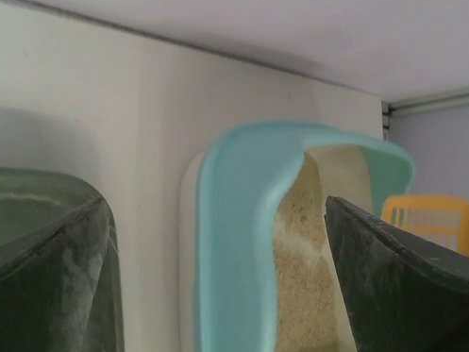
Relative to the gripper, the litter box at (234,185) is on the right.
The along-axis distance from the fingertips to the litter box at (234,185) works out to 138 millimeters.
